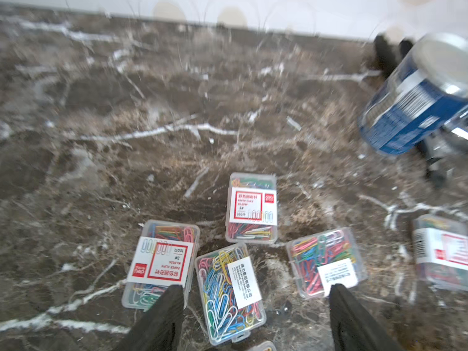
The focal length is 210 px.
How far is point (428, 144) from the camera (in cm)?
29.7
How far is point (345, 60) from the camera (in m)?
0.373
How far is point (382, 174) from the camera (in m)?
0.285
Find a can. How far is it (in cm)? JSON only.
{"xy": [440, 79], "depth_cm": 20.4}
